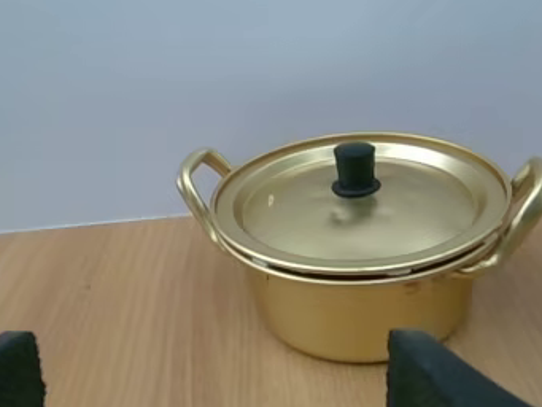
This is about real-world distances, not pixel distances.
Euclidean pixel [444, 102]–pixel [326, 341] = 0.233 m.
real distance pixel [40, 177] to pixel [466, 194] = 0.332 m.
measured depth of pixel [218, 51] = 0.447 m.
